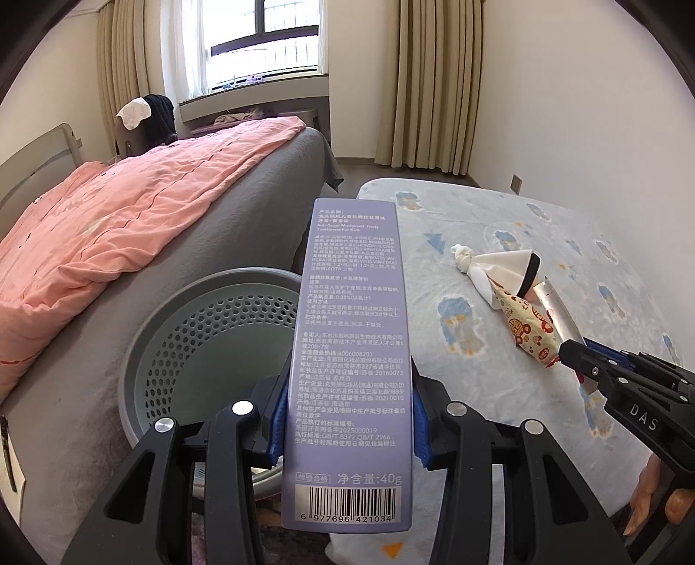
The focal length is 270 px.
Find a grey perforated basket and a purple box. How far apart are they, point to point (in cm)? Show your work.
Grey perforated basket: at (223, 334), depth ~ 35.5 cm
Purple box: at (348, 434), depth ~ 7.9 cm
Gap across the image ~ 18.3 cm
Depth gap = 35.5 - 7.9 = 27.6 cm
Straight-line distance = sqrt(gap across the image**2 + depth gap**2) = sqrt(18.3**2 + 27.6**2) = 33.1 cm
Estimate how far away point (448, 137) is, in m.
1.55
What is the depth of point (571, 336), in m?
0.14
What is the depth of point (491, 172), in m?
1.37
